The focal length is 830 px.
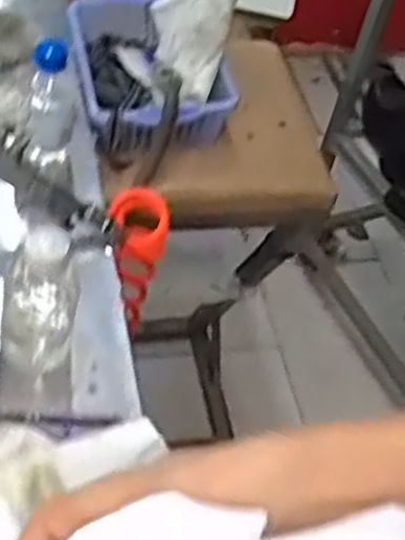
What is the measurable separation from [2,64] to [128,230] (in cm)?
24.1

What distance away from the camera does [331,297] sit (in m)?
1.749

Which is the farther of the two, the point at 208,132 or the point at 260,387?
the point at 260,387

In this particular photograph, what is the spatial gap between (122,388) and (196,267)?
2.127ft

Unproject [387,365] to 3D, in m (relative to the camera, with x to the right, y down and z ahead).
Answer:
(0.359, 0.183, 1.679)

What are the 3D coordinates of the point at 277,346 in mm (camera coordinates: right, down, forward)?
(151, 153, 1722)

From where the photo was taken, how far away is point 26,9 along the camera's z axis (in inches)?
39.76

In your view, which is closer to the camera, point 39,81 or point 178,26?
point 39,81

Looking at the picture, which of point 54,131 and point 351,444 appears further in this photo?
point 54,131

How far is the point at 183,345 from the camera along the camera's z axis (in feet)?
5.460

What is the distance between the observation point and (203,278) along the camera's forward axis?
135.2 cm

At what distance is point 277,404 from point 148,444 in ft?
3.880

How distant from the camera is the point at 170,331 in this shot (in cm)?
173.8

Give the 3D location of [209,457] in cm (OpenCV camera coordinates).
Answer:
(0.2, 7.2, 33.3)

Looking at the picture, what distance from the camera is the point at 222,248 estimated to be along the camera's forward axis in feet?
4.323

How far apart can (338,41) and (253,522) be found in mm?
2182

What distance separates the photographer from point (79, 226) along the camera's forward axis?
2.510 feet

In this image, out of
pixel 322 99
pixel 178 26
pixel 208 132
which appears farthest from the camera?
pixel 322 99

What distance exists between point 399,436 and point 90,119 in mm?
614

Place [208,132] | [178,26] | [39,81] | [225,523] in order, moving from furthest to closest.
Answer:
[178,26]
[208,132]
[39,81]
[225,523]

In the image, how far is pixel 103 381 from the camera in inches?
27.21

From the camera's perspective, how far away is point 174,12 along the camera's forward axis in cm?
102.8

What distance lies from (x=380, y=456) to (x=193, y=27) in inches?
28.96
